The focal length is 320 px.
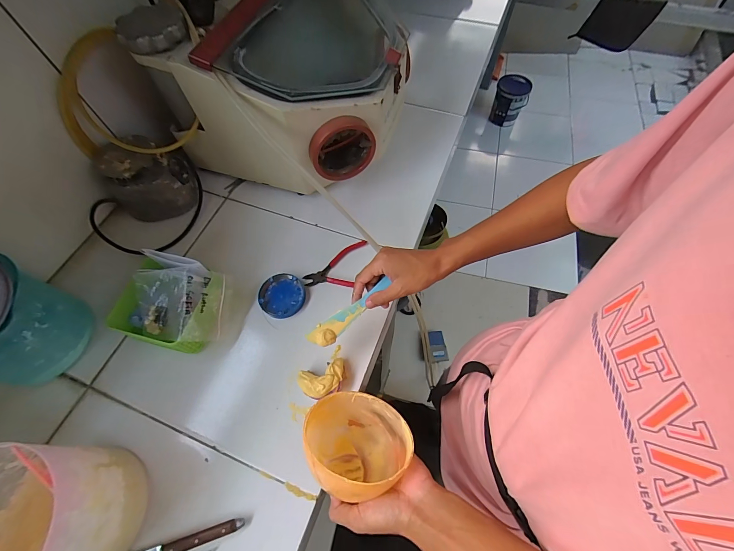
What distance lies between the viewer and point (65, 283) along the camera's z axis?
2.002 ft

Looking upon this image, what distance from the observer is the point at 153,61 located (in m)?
0.49

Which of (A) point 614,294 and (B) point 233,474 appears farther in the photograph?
(B) point 233,474

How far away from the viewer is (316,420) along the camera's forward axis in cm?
39.7

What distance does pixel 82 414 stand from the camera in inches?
19.54

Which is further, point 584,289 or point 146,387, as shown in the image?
point 146,387

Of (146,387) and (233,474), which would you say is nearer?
(233,474)

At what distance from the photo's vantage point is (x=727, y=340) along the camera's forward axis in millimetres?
165

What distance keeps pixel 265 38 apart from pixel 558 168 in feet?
5.78

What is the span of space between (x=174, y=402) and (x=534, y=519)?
0.49 m

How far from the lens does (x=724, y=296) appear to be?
170 mm

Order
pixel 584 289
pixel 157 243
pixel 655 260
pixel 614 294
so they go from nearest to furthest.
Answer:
1. pixel 655 260
2. pixel 614 294
3. pixel 584 289
4. pixel 157 243

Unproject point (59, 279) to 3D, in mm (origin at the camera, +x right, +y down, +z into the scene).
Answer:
(-575, 7, 606)

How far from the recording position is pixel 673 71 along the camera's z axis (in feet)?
6.38

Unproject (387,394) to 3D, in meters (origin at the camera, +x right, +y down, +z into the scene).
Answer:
(0.079, 0.459, 1.246)

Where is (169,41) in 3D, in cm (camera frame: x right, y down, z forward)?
(-29.2, -34.7, 48.0)

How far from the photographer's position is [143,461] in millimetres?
462

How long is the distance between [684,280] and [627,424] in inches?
3.91

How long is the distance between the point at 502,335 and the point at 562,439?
0.692 feet

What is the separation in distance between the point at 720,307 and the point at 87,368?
74.0 centimetres

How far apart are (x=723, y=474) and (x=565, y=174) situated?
1.115 ft

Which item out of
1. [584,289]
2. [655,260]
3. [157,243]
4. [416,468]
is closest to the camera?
[655,260]

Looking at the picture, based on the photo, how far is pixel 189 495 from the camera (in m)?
0.44
